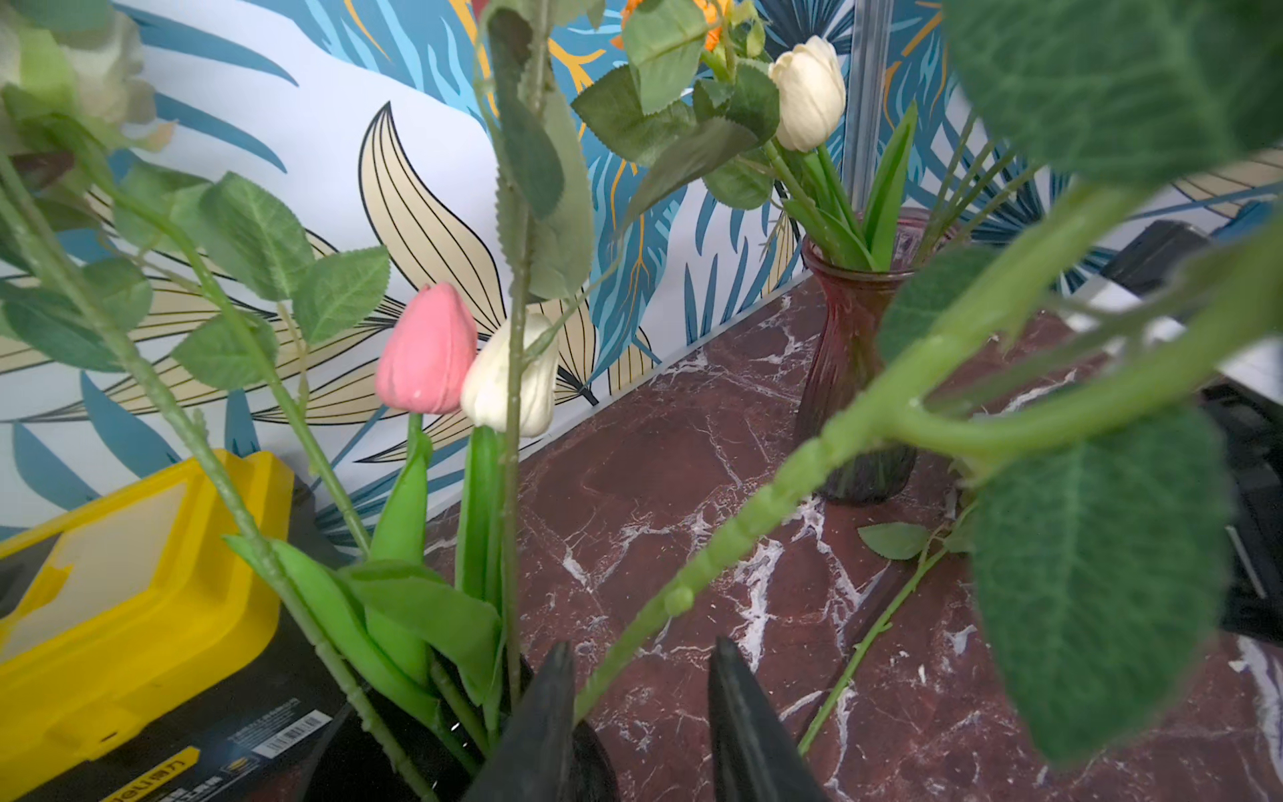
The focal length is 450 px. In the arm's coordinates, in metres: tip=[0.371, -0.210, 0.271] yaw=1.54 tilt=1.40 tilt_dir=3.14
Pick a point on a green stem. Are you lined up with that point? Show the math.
Green stem: at (924, 563)
Spot straight below the gripper: below the picture
Offset right in the picture ≈ 0.184 m
Offset up in the picture ≈ 0.162 m
Picture right, in the arm's axes = (cos(yaw), sin(yaw)) = (cos(1.54), sin(1.54)) = (0.031, 1.000)
Picture up, in the arm's axes = (-sin(yaw), cos(yaw)) = (-1.000, 0.031)
Move = offset right × picture right + offset up × picture up = 0.184 × (0.031, 1.000) + 0.162 × (-1.000, 0.031) = (-0.156, 0.189) m
Target = tip + move = (0.371, -0.210) + (-0.156, 0.189) = (0.215, -0.021) m
Length of the move = √((-0.156)² + 0.189²) = 0.245 m
Lined up (within 0.02 m)? 0.245 ≥ 0.02, so no
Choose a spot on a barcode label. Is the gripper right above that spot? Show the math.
Barcode label: at (305, 730)
Spot straight below the gripper: below the picture
Offset right in the picture ≈ -0.281 m
Offset up in the picture ≈ 0.077 m
Picture right, in the arm's axes = (cos(yaw), sin(yaw)) = (cos(1.54), sin(1.54)) = (0.031, 1.000)
Picture up, in the arm's axes = (-sin(yaw), cos(yaw)) = (-1.000, 0.031)
Move = offset right × picture right + offset up × picture up = -0.281 × (0.031, 1.000) + 0.077 × (-1.000, 0.031) = (-0.086, -0.279) m
Target = tip + move = (0.371, -0.210) + (-0.086, -0.279) = (0.285, -0.489) m
Length of the move = √((-0.086)² + (-0.279)²) = 0.292 m
Lined up (within 0.02 m)? 0.292 ≥ 0.02, so no
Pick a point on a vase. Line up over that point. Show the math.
Vase: at (857, 321)
Spot straight below the gripper: below the picture
Offset right in the picture ≈ 0.141 m
Offset up in the picture ≈ 0.233 m
Picture right, in the arm's axes = (cos(yaw), sin(yaw)) = (cos(1.54), sin(1.54)) = (0.031, 1.000)
Picture up, in the arm's axes = (-sin(yaw), cos(yaw)) = (-1.000, 0.031)
Move = offset right × picture right + offset up × picture up = 0.141 × (0.031, 1.000) + 0.233 × (-1.000, 0.031) = (-0.229, 0.148) m
Target = tip + move = (0.371, -0.210) + (-0.229, 0.148) = (0.142, -0.062) m
Length of the move = √((-0.229)² + 0.148²) = 0.273 m
Lined up before the move (within 0.02 m)? 0.273 ≥ 0.02, so no
